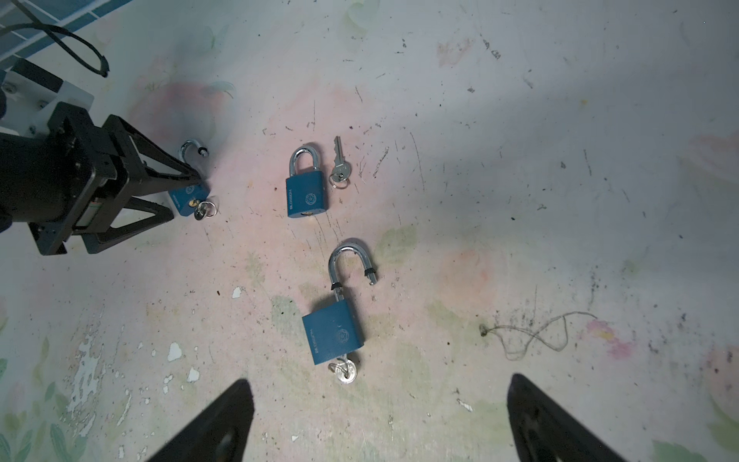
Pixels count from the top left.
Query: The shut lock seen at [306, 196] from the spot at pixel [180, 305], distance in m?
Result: 0.191 m.
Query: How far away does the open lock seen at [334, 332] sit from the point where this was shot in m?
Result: 0.213 m.
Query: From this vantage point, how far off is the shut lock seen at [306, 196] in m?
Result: 0.237 m.
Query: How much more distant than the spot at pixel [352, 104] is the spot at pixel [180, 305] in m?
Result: 0.038 m.
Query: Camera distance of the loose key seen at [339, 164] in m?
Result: 0.244 m.
